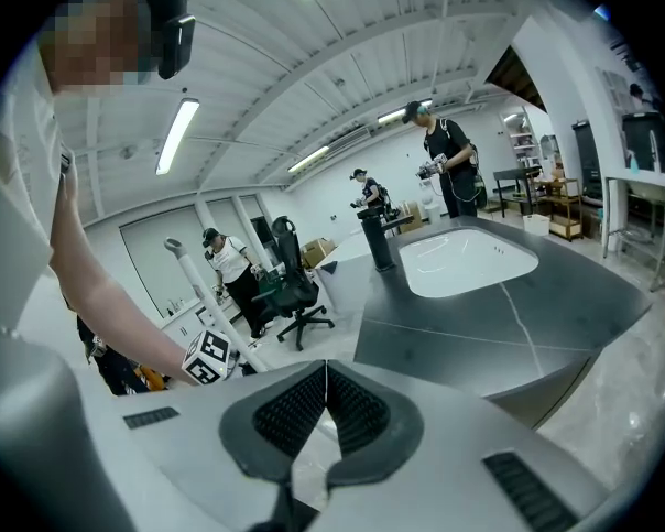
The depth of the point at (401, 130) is 323.3 cm.
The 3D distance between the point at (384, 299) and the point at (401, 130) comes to 464.4 cm.
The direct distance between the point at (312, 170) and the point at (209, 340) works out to 487.7 cm.
